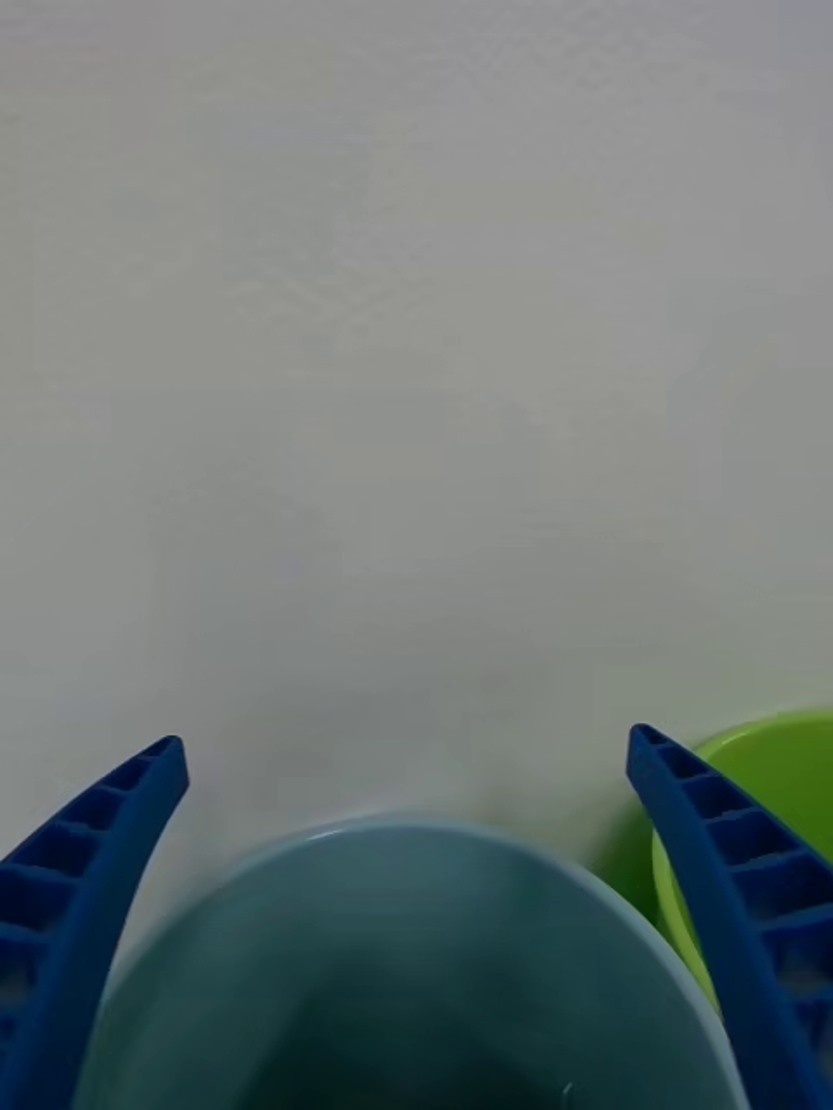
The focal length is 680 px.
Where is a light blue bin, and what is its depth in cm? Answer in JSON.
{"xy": [360, 965], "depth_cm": 23.8}
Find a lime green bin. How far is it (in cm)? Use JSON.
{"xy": [788, 765], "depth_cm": 26.2}
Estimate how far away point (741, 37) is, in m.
0.164
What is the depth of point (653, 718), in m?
0.248
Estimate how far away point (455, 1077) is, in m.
0.245
